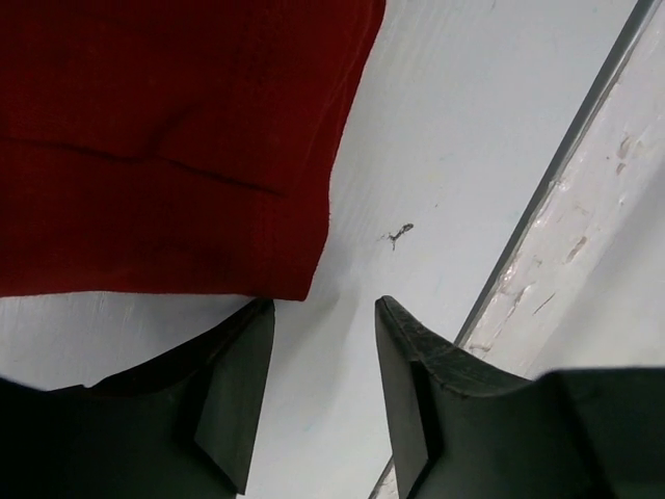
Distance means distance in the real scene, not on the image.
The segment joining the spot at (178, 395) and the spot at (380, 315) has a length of 7 centimetres.
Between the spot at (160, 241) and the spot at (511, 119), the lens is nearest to the spot at (160, 241).
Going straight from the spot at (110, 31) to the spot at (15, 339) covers 9 centimetres.
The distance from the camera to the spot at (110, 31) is 8 centimetres.
